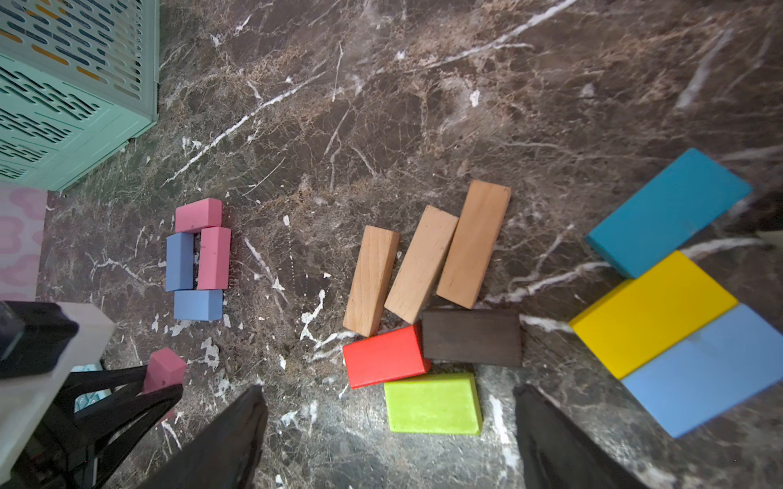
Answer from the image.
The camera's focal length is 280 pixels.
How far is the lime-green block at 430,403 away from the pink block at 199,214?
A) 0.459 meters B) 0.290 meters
B
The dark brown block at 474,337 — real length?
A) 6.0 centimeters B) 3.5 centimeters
A
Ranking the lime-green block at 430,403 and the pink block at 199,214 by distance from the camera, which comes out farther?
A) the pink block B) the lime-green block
A
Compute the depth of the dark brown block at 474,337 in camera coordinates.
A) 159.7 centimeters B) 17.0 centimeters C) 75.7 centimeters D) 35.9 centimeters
B
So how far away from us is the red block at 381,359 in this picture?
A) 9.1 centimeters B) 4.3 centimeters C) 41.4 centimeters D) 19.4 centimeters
D
